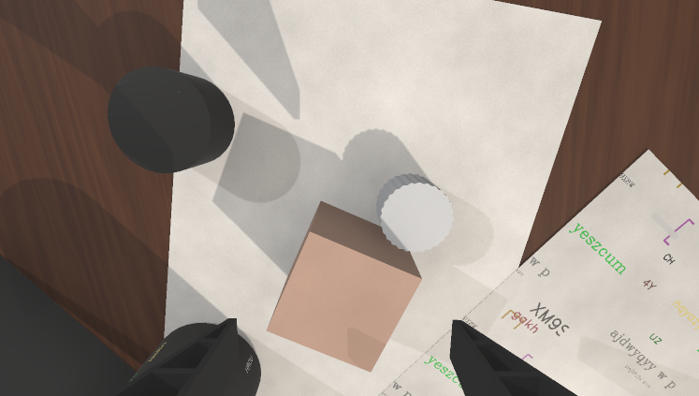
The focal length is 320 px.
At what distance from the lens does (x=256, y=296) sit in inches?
8.48

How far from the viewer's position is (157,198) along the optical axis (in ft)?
0.656

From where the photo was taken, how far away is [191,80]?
0.507 feet

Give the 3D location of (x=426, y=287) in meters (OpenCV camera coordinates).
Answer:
(0.050, 0.059, 0.214)

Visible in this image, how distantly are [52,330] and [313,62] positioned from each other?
0.238 m

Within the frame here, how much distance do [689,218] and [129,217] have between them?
345 mm

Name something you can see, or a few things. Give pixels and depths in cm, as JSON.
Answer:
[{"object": "block", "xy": [345, 289], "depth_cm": 15.2}, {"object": "cylinder", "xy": [169, 119], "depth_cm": 15.5}, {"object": "cap", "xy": [414, 212], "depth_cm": 17.2}]

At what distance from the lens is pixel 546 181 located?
197 millimetres

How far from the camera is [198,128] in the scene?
0.511 ft

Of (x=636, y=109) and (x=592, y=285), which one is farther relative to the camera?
(x=592, y=285)

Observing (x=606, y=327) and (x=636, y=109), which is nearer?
(x=636, y=109)

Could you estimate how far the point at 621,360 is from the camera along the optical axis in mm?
227

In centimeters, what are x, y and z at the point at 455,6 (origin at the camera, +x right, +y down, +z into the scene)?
(5.6, -10.2, 17.4)

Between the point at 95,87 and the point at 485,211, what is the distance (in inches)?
9.56

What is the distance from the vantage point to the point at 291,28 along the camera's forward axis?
6.94 inches

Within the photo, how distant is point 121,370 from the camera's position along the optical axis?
222mm

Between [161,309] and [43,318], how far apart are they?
0.235 feet
